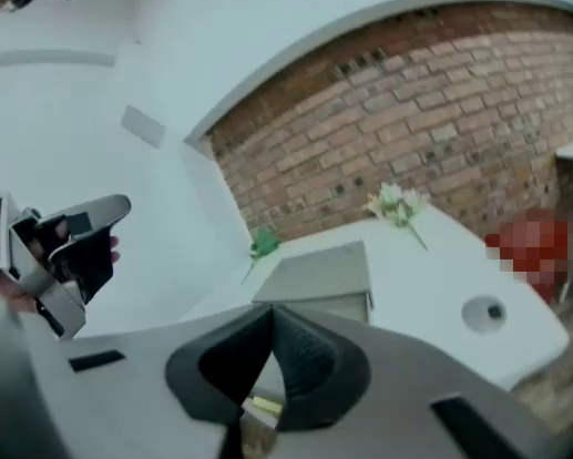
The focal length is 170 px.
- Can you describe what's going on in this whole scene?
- A gripper with dark fingertips is held over a white table, which has a grey box-like object, white flowers and something green on it. Behind the table is a brick wall beside plain white walls. Another device, held in a hand, is visible on the left, and a pixelated red patch is on the right.
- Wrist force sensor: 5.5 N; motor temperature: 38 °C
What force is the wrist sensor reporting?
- The wrist force sensor reads 5.5 N.
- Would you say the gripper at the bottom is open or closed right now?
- It looks closed or nearly closed.
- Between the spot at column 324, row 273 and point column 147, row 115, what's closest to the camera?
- Of the spot at column 324, row 273 and point column 147, row 115, the camera is closer to the spot at column 324, row 273.
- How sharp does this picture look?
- Soft and a bit blurry.
